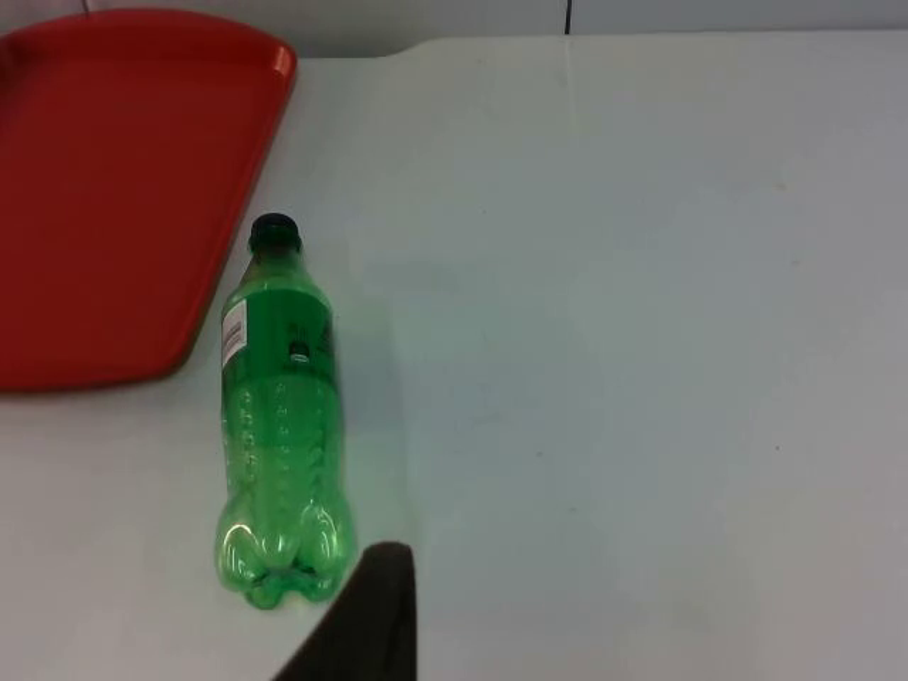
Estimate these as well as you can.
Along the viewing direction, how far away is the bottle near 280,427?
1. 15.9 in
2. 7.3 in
1. 15.9 in
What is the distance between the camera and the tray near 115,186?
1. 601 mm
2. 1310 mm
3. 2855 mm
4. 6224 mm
1. 601 mm
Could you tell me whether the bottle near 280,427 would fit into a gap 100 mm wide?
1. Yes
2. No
1. Yes
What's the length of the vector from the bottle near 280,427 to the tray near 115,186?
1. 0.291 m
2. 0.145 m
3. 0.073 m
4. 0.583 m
1. 0.291 m
